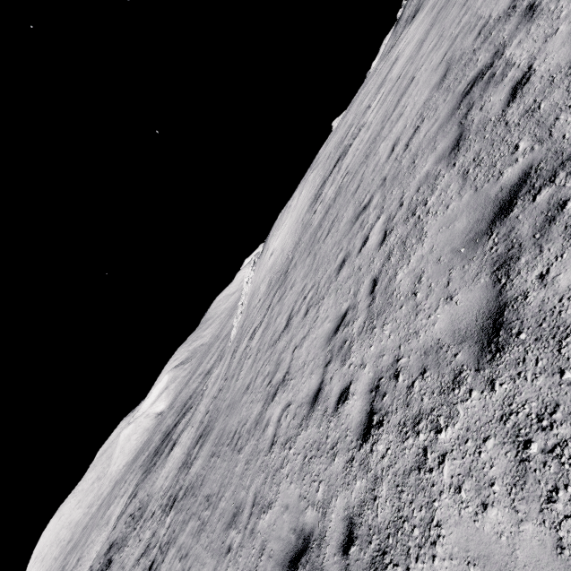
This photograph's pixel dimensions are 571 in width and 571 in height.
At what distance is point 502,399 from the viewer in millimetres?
2634

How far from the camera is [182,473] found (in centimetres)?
2094

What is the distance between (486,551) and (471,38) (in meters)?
10.4

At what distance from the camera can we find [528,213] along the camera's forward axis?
10.7 ft

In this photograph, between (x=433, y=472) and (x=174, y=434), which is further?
(x=174, y=434)

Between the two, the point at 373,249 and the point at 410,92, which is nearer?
the point at 373,249

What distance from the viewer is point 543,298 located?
269 cm

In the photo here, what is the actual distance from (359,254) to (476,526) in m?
6.08

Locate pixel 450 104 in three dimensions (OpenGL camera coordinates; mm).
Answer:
(3846, 4212, -6654)

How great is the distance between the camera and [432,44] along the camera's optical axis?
1101 centimetres

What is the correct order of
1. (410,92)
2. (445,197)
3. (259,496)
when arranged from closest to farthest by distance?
(445,197)
(259,496)
(410,92)

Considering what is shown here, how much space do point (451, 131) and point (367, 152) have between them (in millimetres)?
6879

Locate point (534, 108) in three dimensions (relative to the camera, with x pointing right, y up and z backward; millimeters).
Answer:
(3452, 2455, -3953)

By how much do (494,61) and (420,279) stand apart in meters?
4.82

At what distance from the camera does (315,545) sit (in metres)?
4.17

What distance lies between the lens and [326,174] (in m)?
20.7

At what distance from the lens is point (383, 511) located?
10.9 feet

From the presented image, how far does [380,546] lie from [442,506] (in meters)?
0.99

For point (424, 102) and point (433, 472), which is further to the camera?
point (424, 102)

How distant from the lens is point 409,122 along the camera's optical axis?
29.3ft

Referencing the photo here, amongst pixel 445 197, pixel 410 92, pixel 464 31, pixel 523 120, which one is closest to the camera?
pixel 523 120

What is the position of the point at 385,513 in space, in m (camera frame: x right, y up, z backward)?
(1.15, -2.60, -3.28)

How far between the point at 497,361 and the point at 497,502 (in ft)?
3.90
